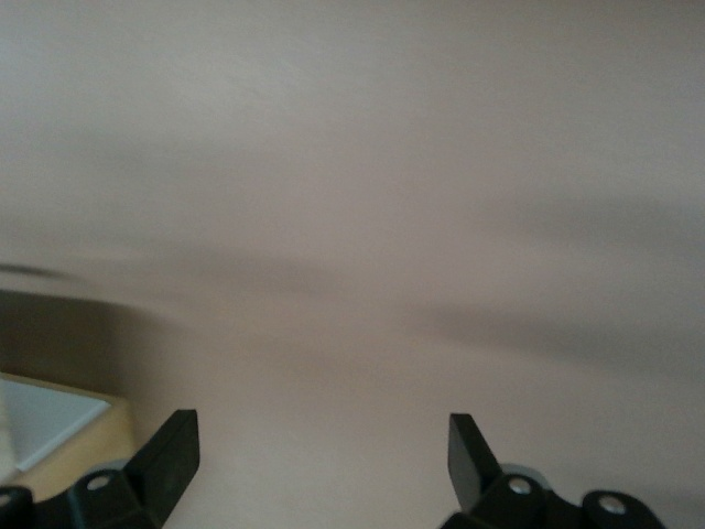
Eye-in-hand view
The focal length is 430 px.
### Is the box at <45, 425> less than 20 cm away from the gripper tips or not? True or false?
false

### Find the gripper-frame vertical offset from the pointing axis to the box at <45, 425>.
13.1 cm down

